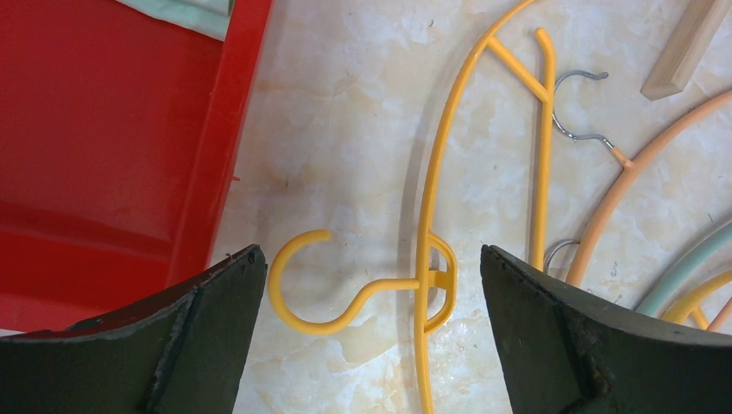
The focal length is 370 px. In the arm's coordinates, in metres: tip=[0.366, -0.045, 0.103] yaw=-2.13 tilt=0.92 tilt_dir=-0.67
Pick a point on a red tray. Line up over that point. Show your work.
Red tray: at (125, 88)
Where the gripper would land: (351, 243)
Error right in the picture ≈ -0.130 m
Error up in the picture ≈ 0.089 m
Picture right, in the arm's axes = (cos(yaw), sin(yaw)) = (cos(-2.13), sin(-2.13)) = (-0.531, -0.848)
Picture up, in the arm's axes = (-sin(yaw), cos(yaw)) = (0.848, -0.531)
Move = error right · picture right + error up · picture up = -0.130 · (-0.531, -0.848) + 0.089 · (0.848, -0.531) = (0.145, 0.063) m
New position = tip + move = (0.366, -0.045) + (0.145, 0.063) = (0.511, 0.018) m
Distance to move = √(0.145² + 0.063²) = 0.158 m
Already lined up (within 0.02 m)? 0.158 ≥ 0.02, so no
